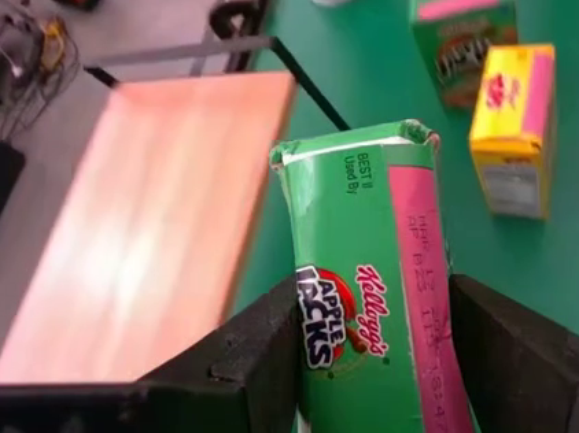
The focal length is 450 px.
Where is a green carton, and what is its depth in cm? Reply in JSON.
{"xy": [384, 403], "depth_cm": 8.7}
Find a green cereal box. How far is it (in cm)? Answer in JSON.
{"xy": [464, 21], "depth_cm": 31.5}
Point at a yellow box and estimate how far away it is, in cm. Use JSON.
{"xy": [513, 124], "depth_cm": 25.8}
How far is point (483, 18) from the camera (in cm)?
31.1
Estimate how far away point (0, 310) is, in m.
1.982
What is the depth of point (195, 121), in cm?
34.2
